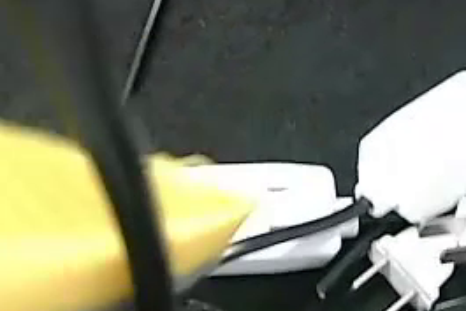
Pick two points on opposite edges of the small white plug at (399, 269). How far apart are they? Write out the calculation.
Actual size ≈ 2.2 cm
Edges: (370, 255), (440, 289)
Size in pixels = √((440 - 370)² + (289 - 255)²) = 78 px
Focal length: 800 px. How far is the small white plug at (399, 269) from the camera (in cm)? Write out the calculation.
Distance = focal length × actual size / size in pixels = 800 × 2.2 / 78 = 22.6 cm
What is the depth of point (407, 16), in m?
0.27
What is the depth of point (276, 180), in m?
0.23
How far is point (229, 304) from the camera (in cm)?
23.8
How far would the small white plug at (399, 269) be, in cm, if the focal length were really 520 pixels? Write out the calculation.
Distance = focal length × actual size / size in pixels = 520 × 2.2 / 78 = 14.7 cm
